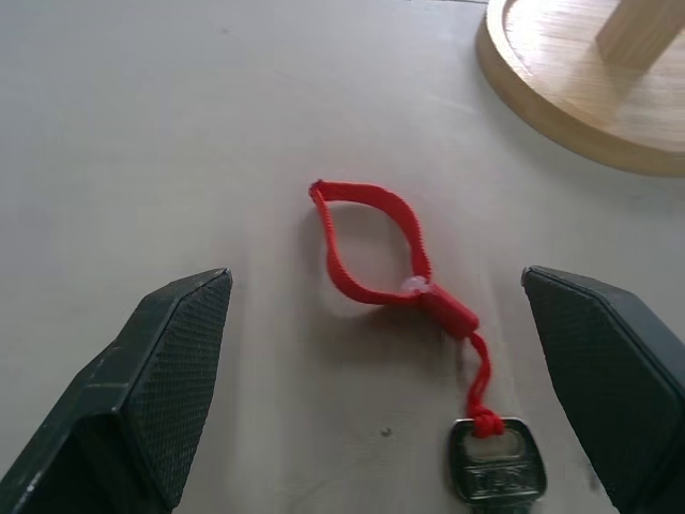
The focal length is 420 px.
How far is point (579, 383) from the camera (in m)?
0.077
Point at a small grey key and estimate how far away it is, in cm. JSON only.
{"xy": [500, 484], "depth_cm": 9.3}
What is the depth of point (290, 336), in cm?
11.1
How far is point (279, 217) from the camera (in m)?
0.131
